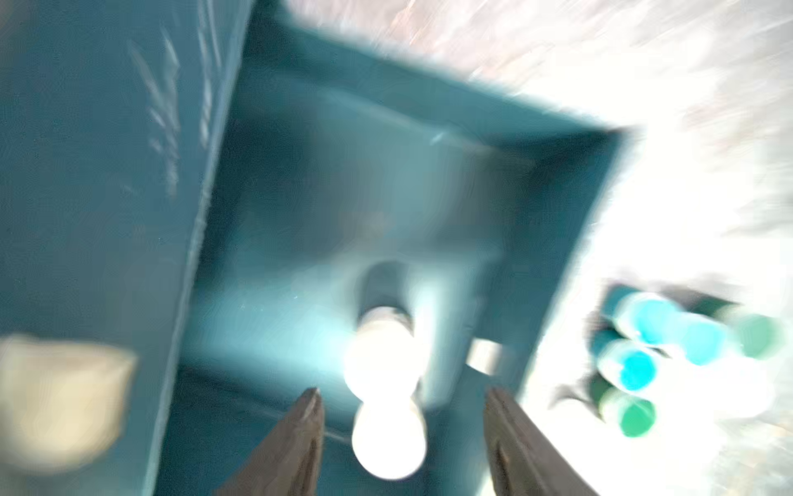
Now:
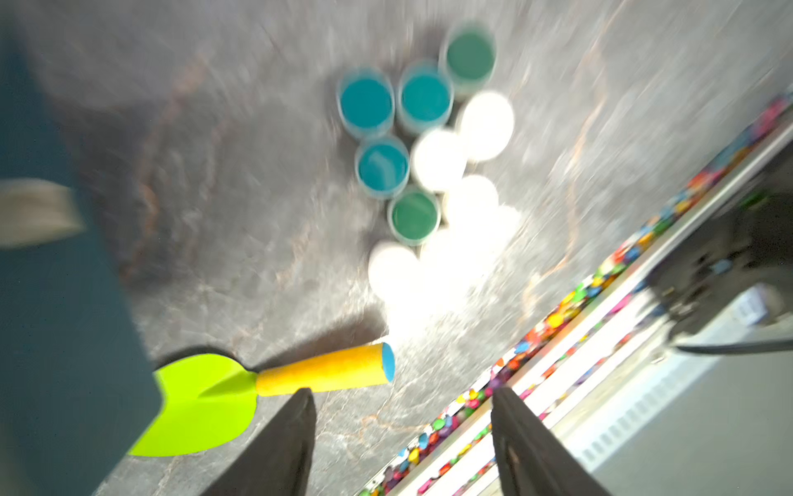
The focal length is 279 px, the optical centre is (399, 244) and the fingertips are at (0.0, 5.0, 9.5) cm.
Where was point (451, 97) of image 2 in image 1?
[720, 353]
